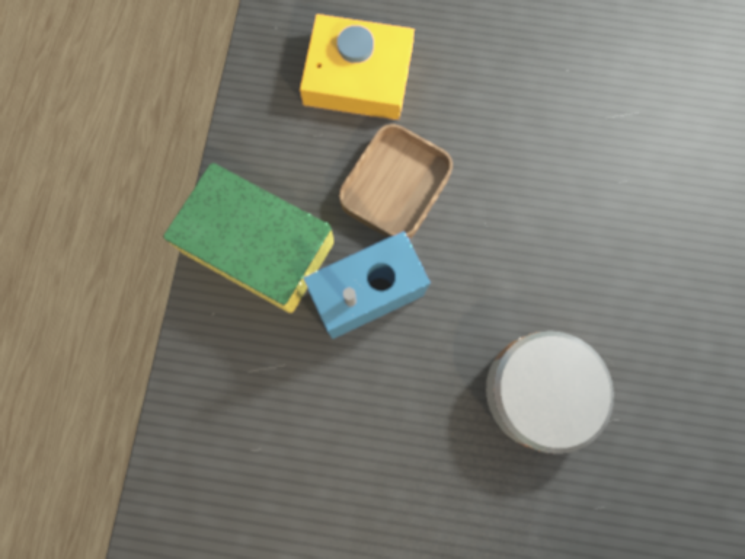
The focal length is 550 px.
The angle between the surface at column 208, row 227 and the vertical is 90°.
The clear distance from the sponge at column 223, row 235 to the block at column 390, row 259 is 0.4 centimetres.
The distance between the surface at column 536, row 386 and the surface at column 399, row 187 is 18.9 centimetres.
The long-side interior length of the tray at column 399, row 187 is 7.9 centimetres.
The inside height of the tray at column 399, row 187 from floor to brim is 1.3 centimetres.
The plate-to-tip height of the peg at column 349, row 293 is 2.9 centimetres.
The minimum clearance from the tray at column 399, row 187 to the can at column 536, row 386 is 11.3 centimetres.
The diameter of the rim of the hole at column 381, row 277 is 2.1 centimetres.
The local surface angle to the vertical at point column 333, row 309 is 90°.
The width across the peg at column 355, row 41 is 3.0 centimetres.
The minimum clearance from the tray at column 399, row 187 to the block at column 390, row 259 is 0.7 centimetres.
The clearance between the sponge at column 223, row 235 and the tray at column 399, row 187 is 2.4 centimetres.
